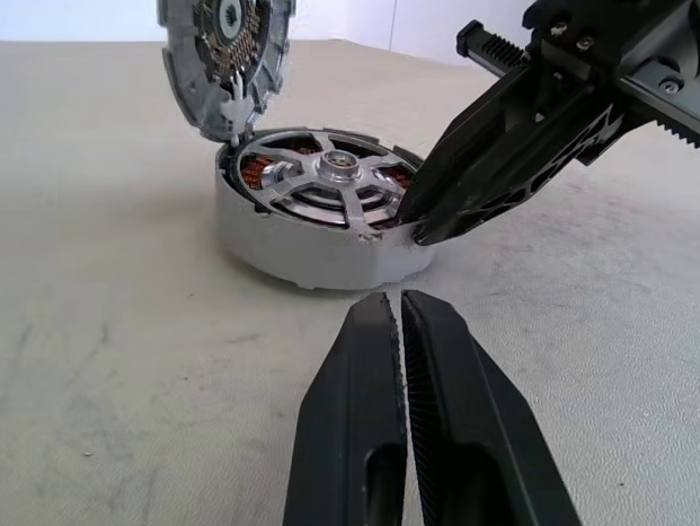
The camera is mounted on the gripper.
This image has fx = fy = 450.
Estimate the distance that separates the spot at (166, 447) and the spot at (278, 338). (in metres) About 0.045 m
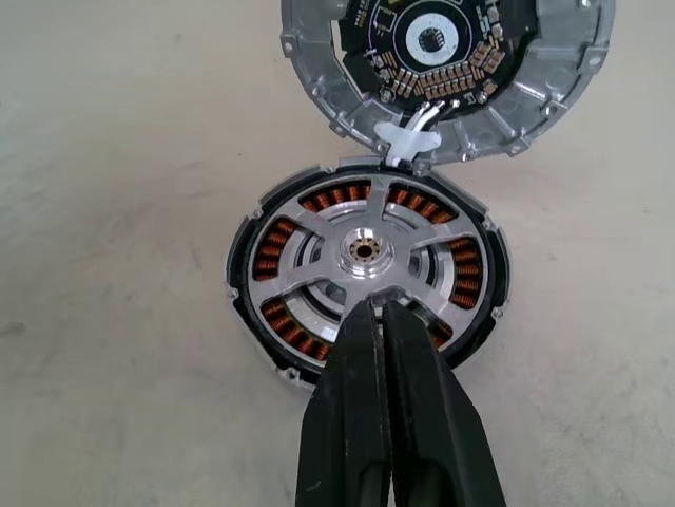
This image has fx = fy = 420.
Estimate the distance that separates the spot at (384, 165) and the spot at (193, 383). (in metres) About 0.102 m
